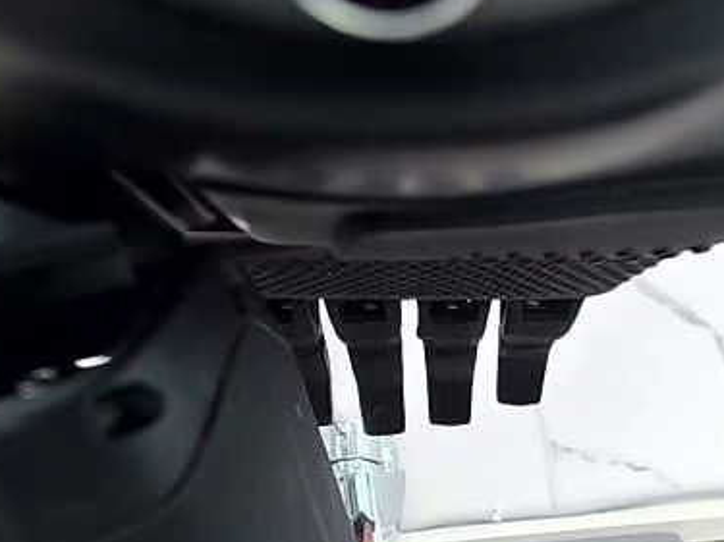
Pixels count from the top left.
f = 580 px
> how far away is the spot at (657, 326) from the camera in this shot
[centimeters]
about 47.9 cm
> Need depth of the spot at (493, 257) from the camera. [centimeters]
about 7.4 cm
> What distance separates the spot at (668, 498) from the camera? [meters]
about 0.456 m
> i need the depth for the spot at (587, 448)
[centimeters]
about 49.5 cm
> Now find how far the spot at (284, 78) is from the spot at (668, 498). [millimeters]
about 531 mm
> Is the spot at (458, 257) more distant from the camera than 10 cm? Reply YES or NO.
NO
